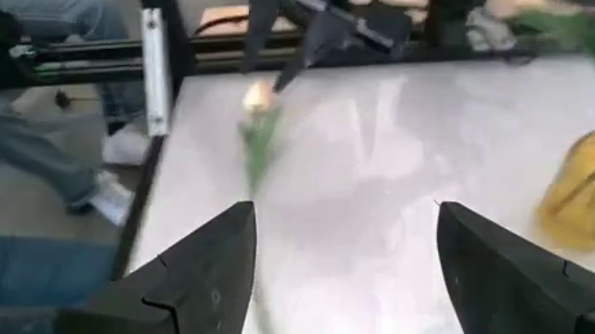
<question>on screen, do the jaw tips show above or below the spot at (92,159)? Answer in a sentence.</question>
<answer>The jaw tips appear below the spot at (92,159) in the 2D image.</answer>
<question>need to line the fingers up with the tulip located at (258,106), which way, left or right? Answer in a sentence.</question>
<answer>In this image, the tulip located at (258,106) sits on the gripper's left.</answer>
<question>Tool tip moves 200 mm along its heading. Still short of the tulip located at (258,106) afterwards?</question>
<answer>yes</answer>
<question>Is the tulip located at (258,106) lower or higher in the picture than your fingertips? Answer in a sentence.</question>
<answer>The tulip located at (258,106) is higher in the picture.</answer>
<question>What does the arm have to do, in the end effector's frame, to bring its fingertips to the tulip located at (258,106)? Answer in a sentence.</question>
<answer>In the gripper's own frame, the offset from the fingertips to the tulip located at (258,106) is 72 mm left, 83 mm down and 416 mm forward.</answer>
